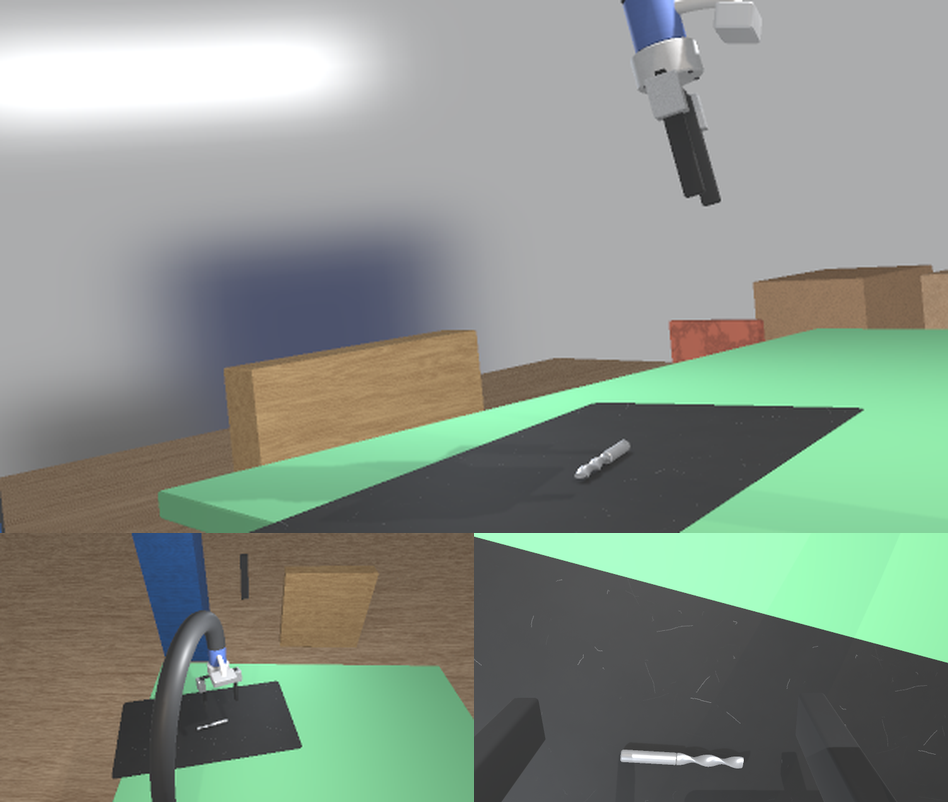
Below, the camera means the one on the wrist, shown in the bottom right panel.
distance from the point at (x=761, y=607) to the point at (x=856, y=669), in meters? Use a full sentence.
The point at (x=856, y=669) lies at a distance from the point at (x=761, y=607) of about 0.119 m.
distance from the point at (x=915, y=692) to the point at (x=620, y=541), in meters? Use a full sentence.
The point at (x=620, y=541) lies at a distance from the point at (x=915, y=692) of about 0.338 m.
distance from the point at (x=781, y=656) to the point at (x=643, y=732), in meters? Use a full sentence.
The point at (x=643, y=732) lies at a distance from the point at (x=781, y=656) of about 0.158 m.
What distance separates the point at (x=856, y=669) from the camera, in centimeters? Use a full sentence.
The camera sees the point at (x=856, y=669) at a depth of 41.4 cm.
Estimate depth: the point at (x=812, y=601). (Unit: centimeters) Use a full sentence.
From the viewpoint of this photo, the point at (x=812, y=601) is 39.8 cm away.
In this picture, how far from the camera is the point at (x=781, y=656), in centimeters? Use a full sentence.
In camera coordinates, the point at (x=781, y=656) has a depth of 40.4 cm.
